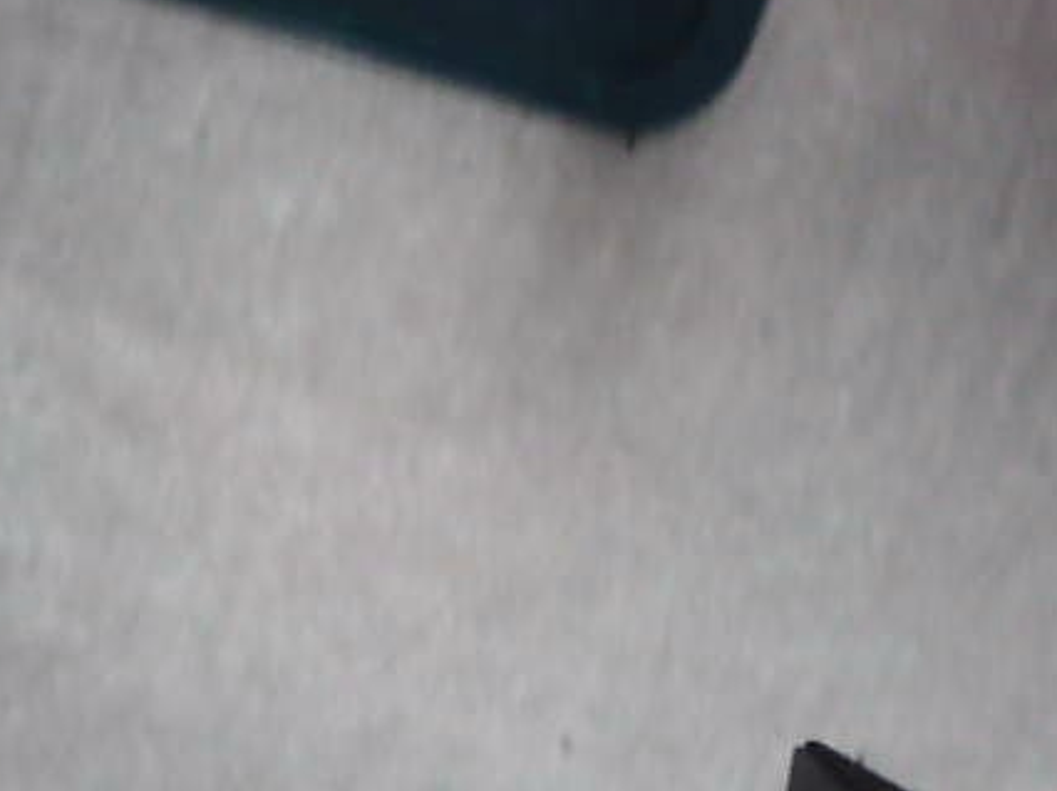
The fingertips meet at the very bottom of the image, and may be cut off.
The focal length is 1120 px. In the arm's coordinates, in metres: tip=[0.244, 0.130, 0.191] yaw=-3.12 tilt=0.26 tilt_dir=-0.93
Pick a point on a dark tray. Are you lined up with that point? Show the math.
Dark tray: at (619, 26)
Where the gripper would land: (477, 529)
Gap right in the picture ≈ 0.029 m
Gap up in the picture ≈ 0.119 m
Picture right, in the arm's axes = (cos(yaw), sin(yaw)) = (cos(-3.12), sin(-3.12)) = (-1.000, -0.022)
Picture up, in the arm's axes = (-sin(yaw), cos(yaw)) = (0.022, -1.000)
Move = gap right · picture right + gap up · picture up = 0.029 · (-1.000, -0.022) + 0.119 · (0.022, -1.000) = (-0.026, -0.120) m
Target = tip + move = (0.244, 0.130) + (-0.026, -0.120) = (0.218, 0.010) m
Distance to move = √((-0.026)² + (-0.120)²) = 0.123 m
Lined up (within 0.02 m)? 0.123 ≥ 0.02, so no
